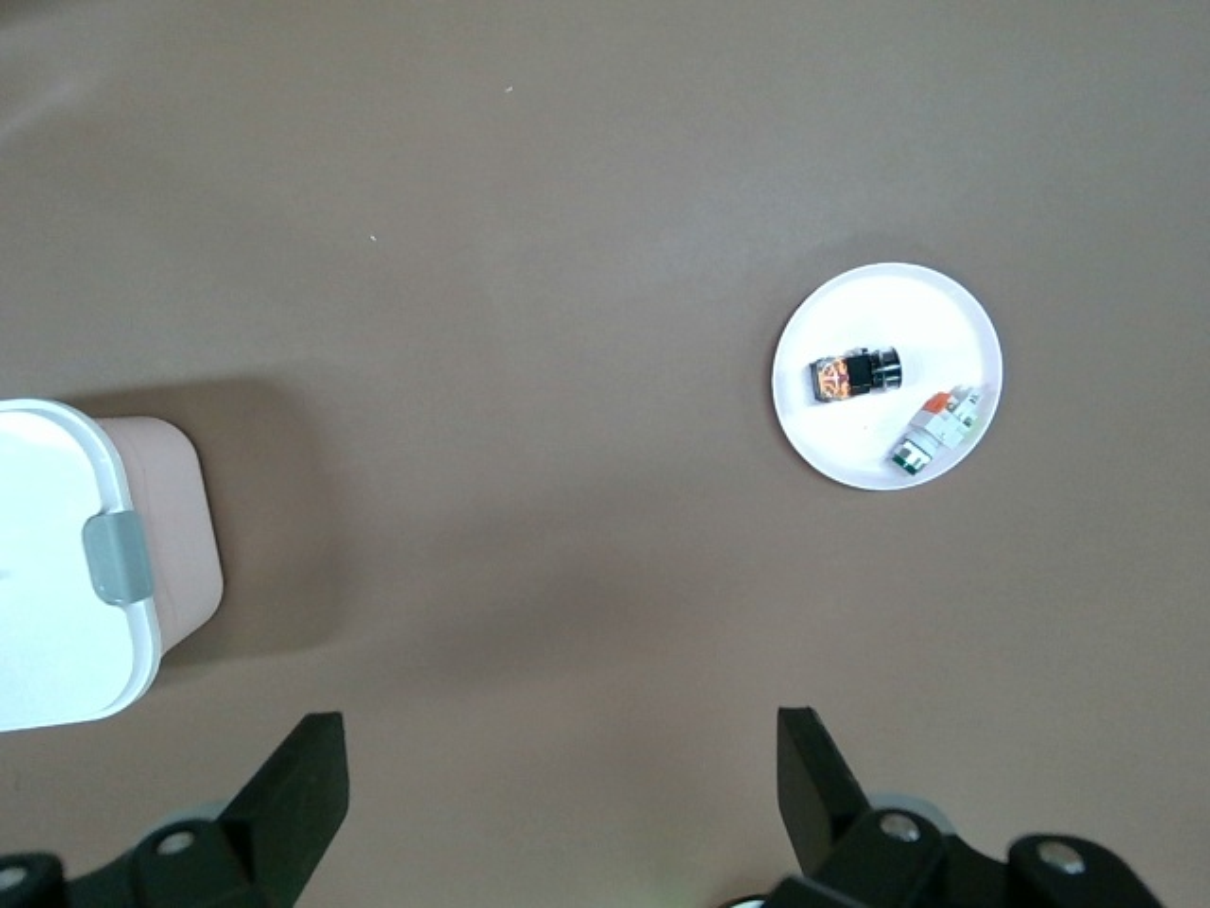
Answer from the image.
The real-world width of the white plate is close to 18.5cm.
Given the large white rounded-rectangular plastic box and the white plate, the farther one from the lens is the white plate.
